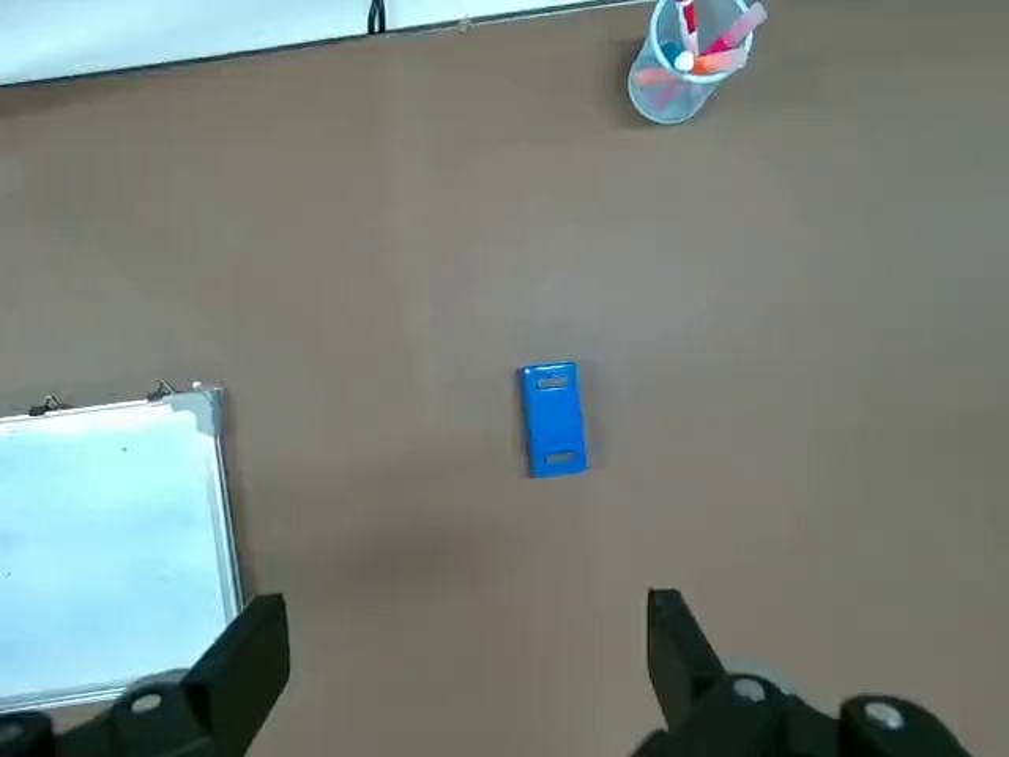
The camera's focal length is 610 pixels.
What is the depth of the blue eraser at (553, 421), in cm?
58.8
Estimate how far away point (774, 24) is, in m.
0.621
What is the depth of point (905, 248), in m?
0.625
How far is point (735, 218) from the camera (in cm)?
62.3
